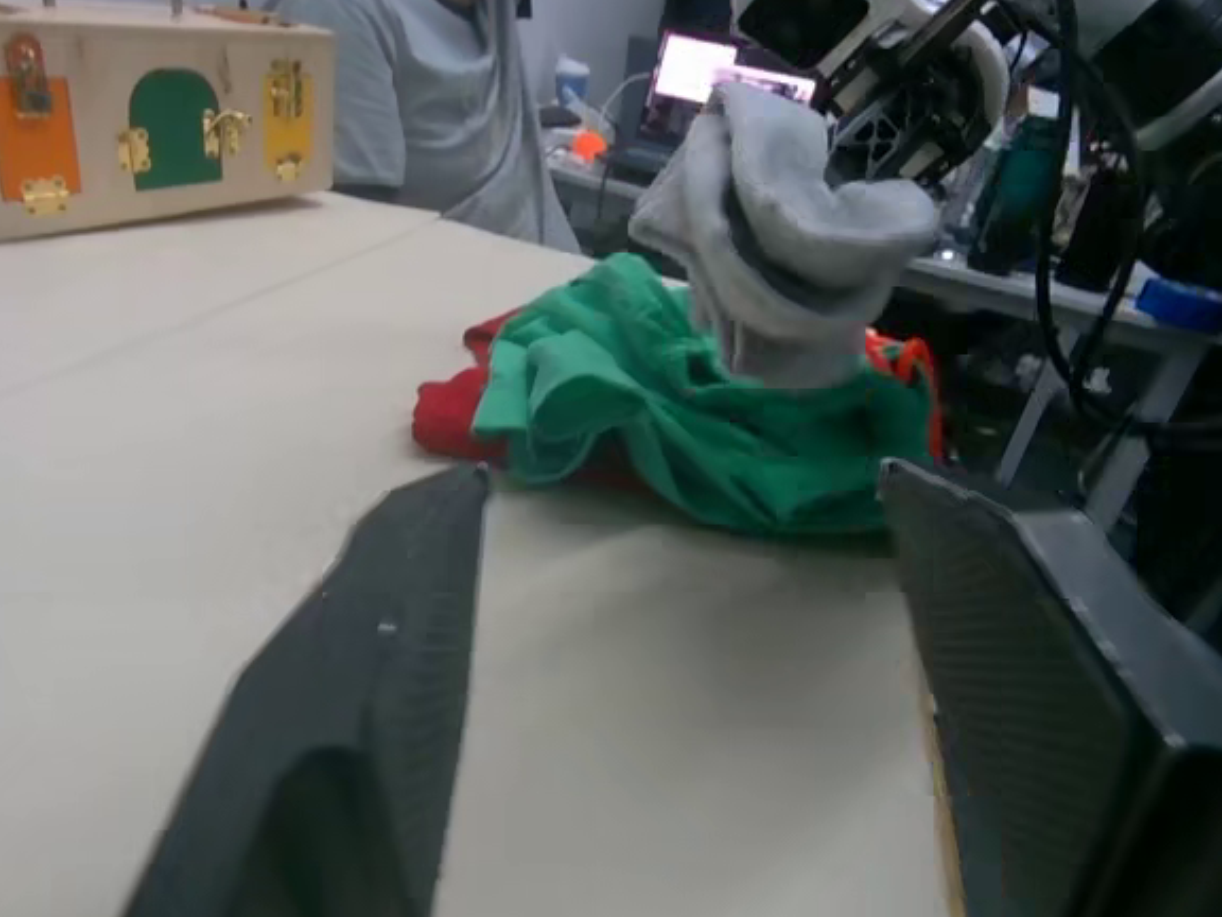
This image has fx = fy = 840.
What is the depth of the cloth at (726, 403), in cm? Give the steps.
Actual size: about 19.9 cm
Opposite edges: (490, 348), (928, 450)
Size in pixels = sqrt((928 - 490)^2 + (450 - 348)^2) = 450 px
Depth = focal length * actual size / size in pixels = 840 * 19.9 / 450 = 37.1 cm
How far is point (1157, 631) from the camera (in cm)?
6.2
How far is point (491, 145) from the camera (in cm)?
93.6
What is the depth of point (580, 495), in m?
0.364
